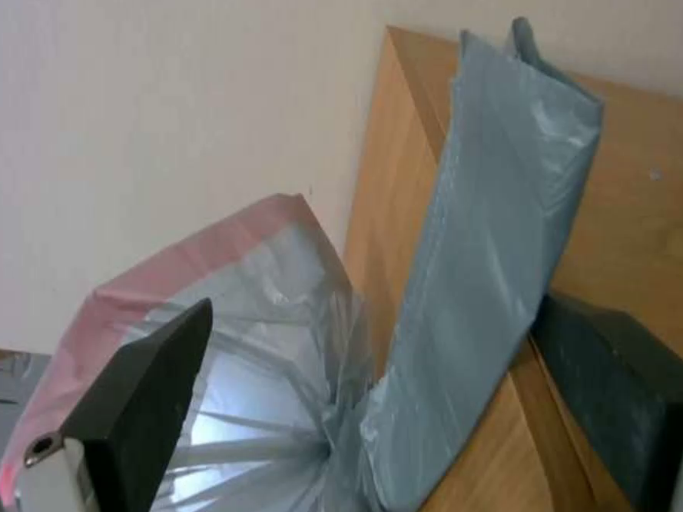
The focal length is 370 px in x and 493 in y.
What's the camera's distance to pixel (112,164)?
~40.8 centimeters
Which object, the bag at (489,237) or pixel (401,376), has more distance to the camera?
Pixel (401,376)
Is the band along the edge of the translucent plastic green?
No, it's pinkish red.
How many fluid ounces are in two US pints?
32 fluid ounces
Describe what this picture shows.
A gripper with dark fingers is near a folded grey plastic piece and a translucent plastic liner with a pinkish-red edge, beside a wooden surface and a pale wall.
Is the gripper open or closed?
It's open.
